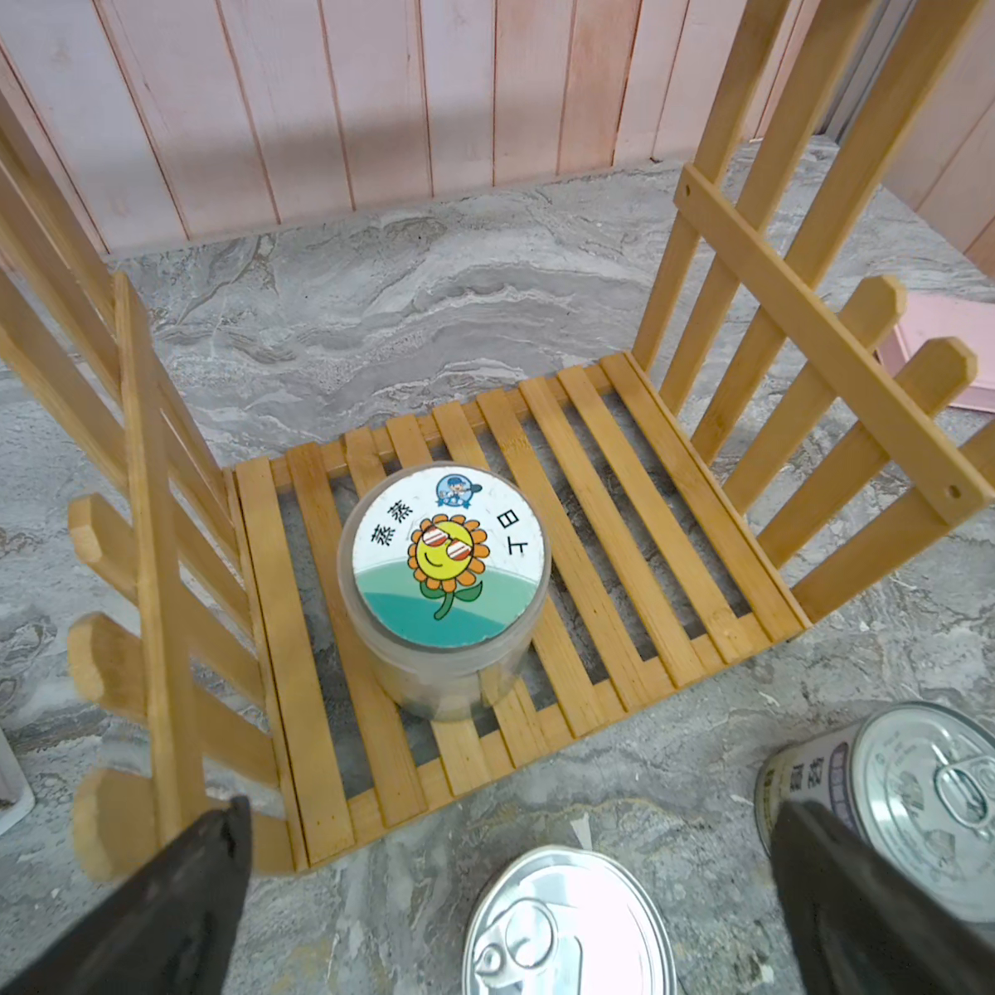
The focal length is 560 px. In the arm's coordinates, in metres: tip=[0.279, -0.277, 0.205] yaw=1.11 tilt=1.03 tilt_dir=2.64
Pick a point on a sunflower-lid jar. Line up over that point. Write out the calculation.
Sunflower-lid jar: pixel (444, 557)
Going straight down, the gripper lands at: (482, 861)
Gap right in the image ≈ -0.019 m
Gap up in the image ≈ 0.091 m
Image right, in the arm's axes = (cos(yaw), sin(yaw)) = (cos(1.11), sin(1.11)) = (0.445, 0.896)
Image up, in the arm's axes = (-sin(yaw), cos(yaw)) = (-0.896, 0.445)
Move = gap right × image right + gap up × image up = -0.019 × (0.445, 0.896) + 0.091 × (-0.896, 0.445) = (-0.090, 0.023) m
Goal = tip + move = (0.279, -0.277) + (-0.090, 0.023) = (0.189, -0.254) m
Length of the move = √((-0.090)² + 0.023²) = 0.093 m
Lined up before moving (within 0.02 m)? 0.093 ≥ 0.02, so no
